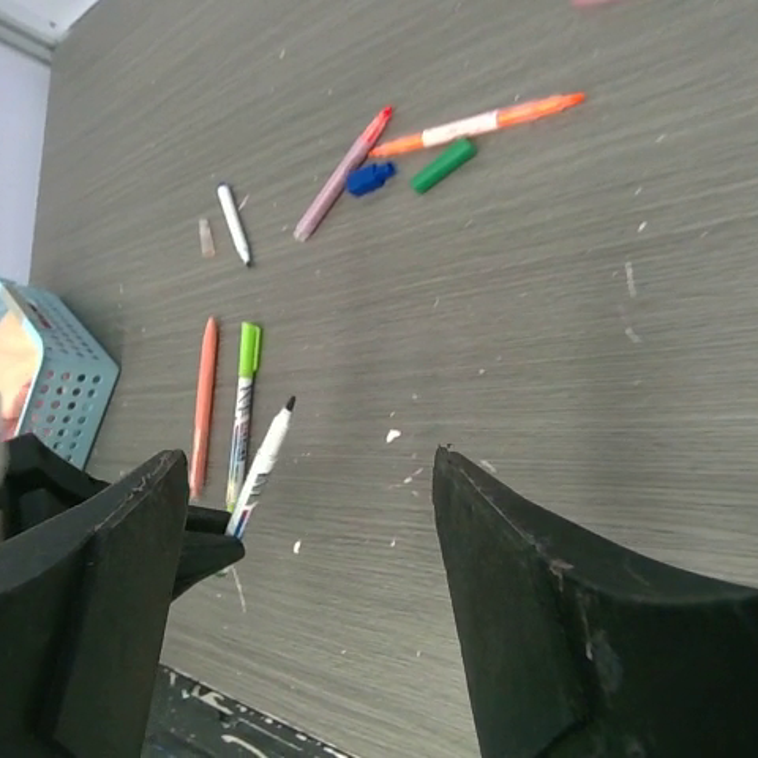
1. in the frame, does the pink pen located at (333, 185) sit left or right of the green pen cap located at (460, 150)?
left
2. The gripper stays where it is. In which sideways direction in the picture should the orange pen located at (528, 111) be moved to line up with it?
left
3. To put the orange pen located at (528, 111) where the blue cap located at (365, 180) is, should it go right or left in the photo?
left
